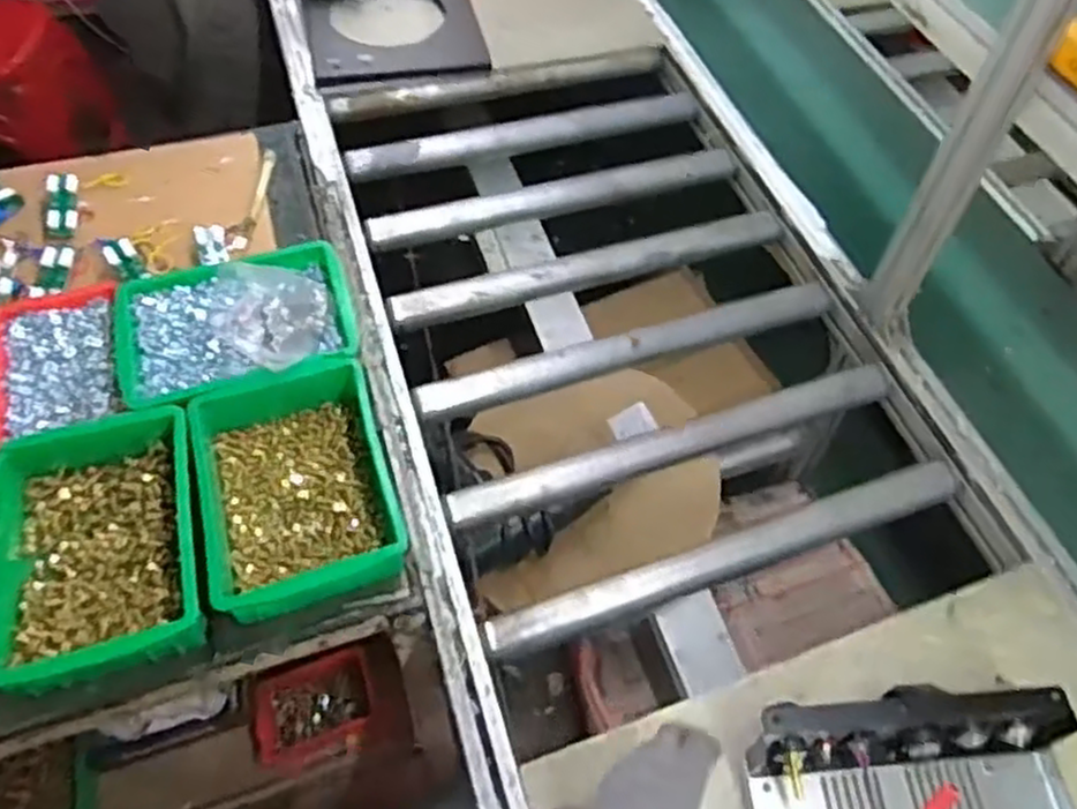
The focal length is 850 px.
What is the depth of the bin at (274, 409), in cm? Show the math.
Opposite edges: (262, 381), (318, 607)
True span ~ 24.0 cm
Apparent span = sqrt((318 - 262)**2 + (607 - 381)**2) = 233 px
Depth = focal length * true span / apparent span = 850 * 24.0 / 233 = 87.6 cm
